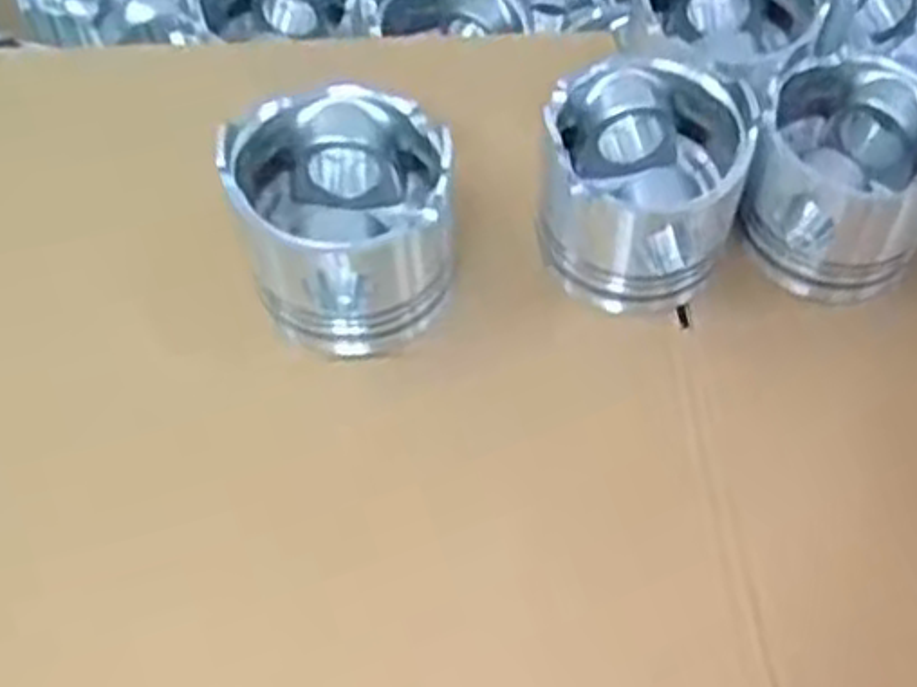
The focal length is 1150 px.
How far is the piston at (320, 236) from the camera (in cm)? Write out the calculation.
Edge pixels: (337, 83), (337, 357)
Physical span ≈ 12.4 cm
Span in the image = 357 - 83 = 274 px
Distance from the camera = focal length · physical span / span in the image = 1150 · 12.4 / 274 = 52.0 cm
